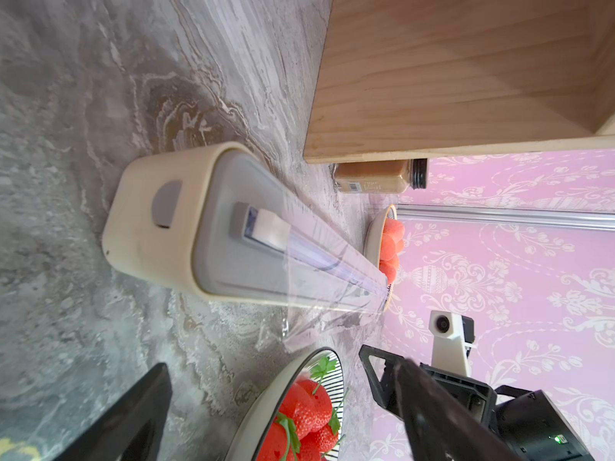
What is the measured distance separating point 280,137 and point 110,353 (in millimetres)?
181

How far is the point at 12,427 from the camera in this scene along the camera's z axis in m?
0.082

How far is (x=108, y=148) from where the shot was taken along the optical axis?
0.102m

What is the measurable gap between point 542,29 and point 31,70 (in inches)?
11.74

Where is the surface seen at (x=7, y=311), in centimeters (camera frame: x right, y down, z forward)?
(-10.1, 2.5, 7.8)

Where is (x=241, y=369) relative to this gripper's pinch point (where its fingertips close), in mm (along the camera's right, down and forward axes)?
(-42, 50, 99)

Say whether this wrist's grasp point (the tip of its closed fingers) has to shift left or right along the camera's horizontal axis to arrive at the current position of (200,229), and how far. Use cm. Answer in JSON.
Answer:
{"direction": "left", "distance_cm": 2.6}

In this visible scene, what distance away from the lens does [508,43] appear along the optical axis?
205 mm

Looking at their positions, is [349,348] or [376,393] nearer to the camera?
[376,393]

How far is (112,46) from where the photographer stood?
0.329 feet

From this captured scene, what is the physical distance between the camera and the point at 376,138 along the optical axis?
0.230 metres

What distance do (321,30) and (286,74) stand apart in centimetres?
10.0

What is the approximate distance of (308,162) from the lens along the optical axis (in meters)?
0.265

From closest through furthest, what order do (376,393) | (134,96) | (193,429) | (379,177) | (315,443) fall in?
(134,96) → (193,429) → (315,443) → (379,177) → (376,393)

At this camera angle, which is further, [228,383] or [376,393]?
[376,393]

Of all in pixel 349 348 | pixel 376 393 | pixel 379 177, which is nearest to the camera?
pixel 379 177

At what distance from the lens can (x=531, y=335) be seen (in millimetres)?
716

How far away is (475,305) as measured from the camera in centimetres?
77.9

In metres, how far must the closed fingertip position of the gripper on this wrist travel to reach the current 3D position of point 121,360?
0.080

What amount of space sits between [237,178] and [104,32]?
0.083 meters

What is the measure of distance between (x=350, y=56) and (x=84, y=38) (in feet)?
0.787

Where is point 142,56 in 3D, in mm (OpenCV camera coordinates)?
(-77, -76, 112)

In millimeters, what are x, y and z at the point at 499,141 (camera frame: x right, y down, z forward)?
(131, -58, 191)

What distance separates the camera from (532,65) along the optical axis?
7.64 inches

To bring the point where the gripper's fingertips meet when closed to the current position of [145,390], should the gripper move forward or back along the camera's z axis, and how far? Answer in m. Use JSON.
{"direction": "back", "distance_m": 0.020}

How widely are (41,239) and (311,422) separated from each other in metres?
0.217

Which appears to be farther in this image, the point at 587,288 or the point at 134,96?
the point at 587,288
